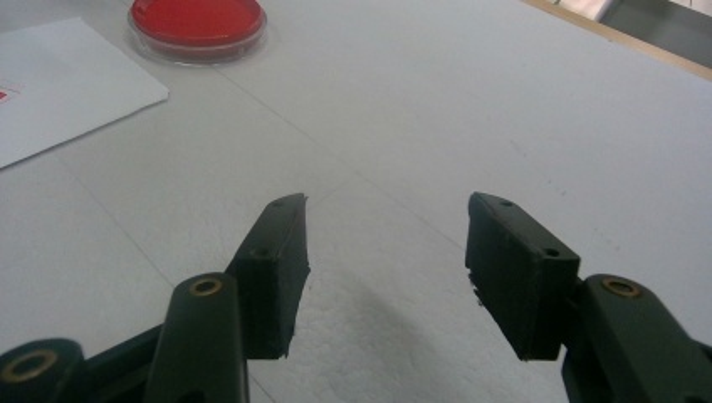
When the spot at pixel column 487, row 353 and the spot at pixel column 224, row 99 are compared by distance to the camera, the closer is the spot at pixel column 487, row 353.
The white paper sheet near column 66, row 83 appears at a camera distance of 18.5 centimeters.
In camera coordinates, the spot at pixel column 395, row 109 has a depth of 21.2 centimeters.
